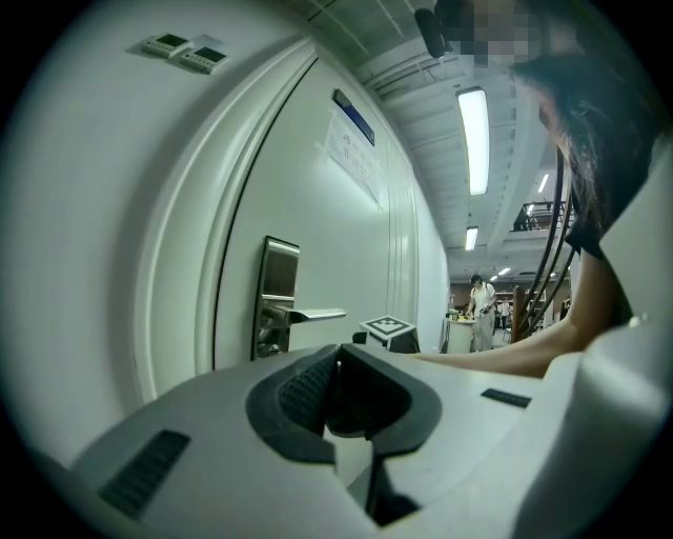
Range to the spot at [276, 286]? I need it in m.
0.261
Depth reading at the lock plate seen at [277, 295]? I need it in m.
0.262
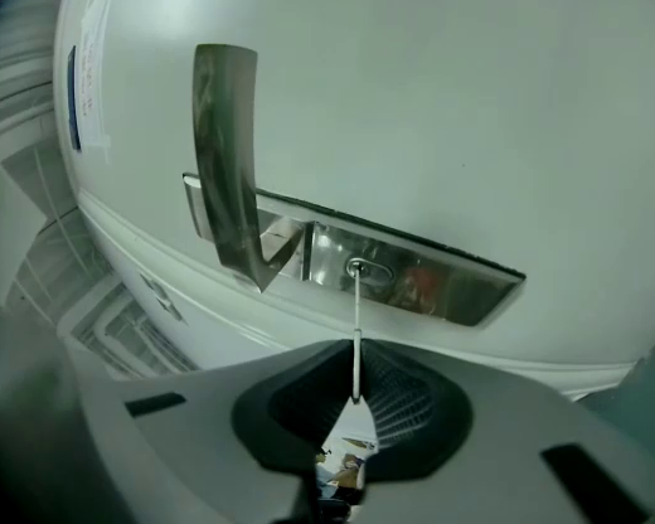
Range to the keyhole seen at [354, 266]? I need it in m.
0.147
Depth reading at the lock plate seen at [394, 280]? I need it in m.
0.143
